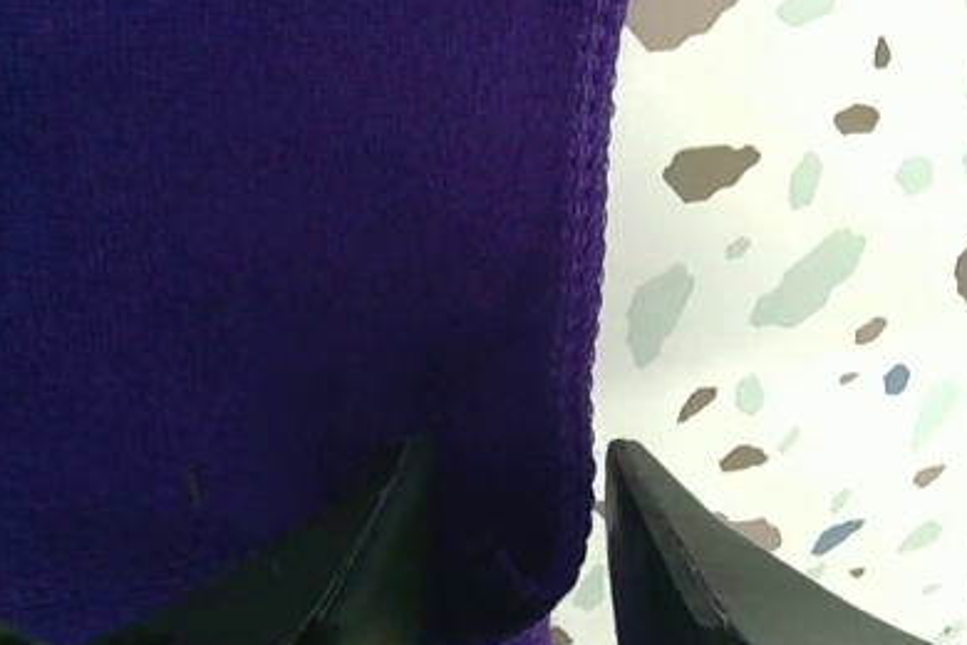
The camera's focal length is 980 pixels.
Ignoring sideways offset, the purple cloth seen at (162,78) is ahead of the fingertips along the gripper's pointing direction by 2cm.
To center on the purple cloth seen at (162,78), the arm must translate left.
